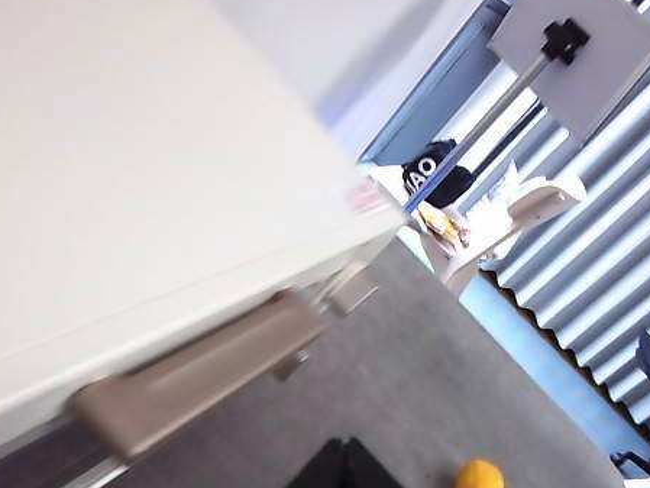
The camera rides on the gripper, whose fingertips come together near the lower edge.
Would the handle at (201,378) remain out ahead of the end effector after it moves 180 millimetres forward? nope
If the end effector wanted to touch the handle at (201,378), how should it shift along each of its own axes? The gripper should go 51 millimetres left, 27 millimetres down and 106 millimetres forward.
